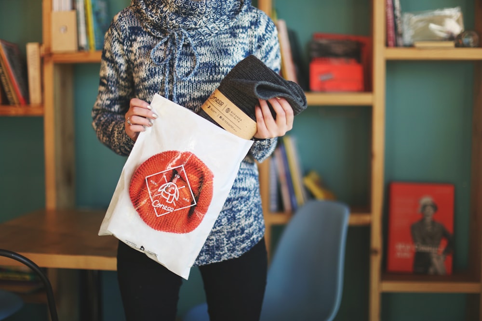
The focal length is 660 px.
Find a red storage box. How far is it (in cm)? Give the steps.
Pixel: (336, 75)
Endpoints: (309, 73), (363, 76)
Size in pixels = √((363 - 309)² + (76 - 73)²) = 54 px
Actual size ≈ 19.4 cm
Depth = focal length · actual size / size in pixels = 660 · 19.4 / 54 = 237.1 cm
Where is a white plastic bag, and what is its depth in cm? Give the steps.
Pixel: (174, 186)
Endpoints: (146, 254), (201, 117)
Size in pixels = √((201 - 146)² + (254 - 117)²) = 148 px
Actual size ≈ 31.6 cm
Depth = focal length · actual size / size in pixels = 660 · 31.6 / 148 = 140.9 cm
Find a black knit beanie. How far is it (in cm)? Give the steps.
Pixel: (257, 87)
Endpoints: (220, 84), (303, 92)
Size in pixels = √((303 - 220)² + (92 - 84)²) = 83 px
Actual size ≈ 18.0 cm
Depth = focal length · actual size / size in pixels = 660 · 18.0 / 83 = 143.1 cm
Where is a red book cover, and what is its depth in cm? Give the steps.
Pixel: (420, 228)
Endpoints: (419, 273), (421, 183)
Size in pixels = √((421 - 419)² + (273 - 183)²) = 90 px
Actual size ≈ 34.4 cm
Depth = focal length · actual size / size in pixels = 660 · 34.4 / 90 = 252.3 cm
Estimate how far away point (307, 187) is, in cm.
251.1
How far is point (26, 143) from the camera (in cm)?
275.8
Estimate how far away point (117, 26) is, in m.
1.571
